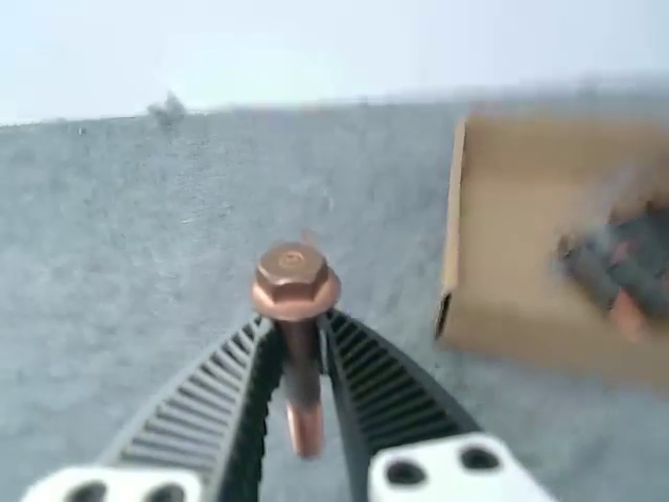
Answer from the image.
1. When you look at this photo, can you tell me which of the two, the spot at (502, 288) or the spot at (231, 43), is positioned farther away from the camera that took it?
The spot at (231, 43)
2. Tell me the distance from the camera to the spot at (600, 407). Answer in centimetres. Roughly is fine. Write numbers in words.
Twenty centimetres
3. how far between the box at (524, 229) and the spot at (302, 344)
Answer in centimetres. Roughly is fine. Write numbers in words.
Nineteen centimetres
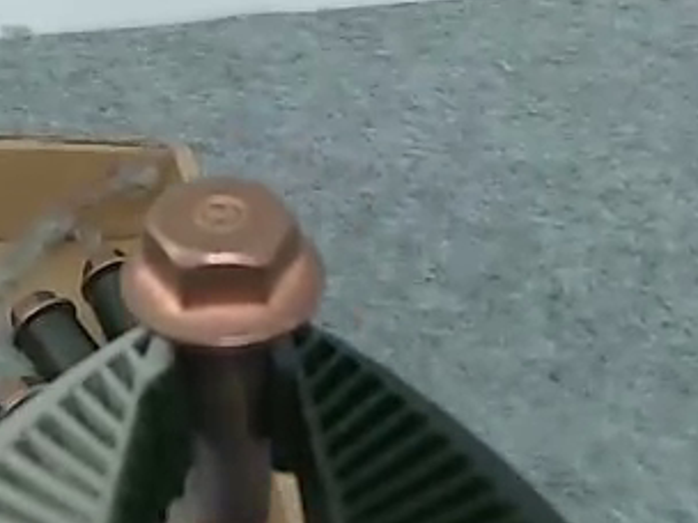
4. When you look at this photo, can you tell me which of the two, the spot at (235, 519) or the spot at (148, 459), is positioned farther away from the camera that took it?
The spot at (235, 519)
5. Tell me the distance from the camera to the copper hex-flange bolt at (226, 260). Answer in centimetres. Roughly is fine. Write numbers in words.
Eleven centimetres
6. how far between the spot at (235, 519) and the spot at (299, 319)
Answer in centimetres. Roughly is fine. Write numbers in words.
Four centimetres
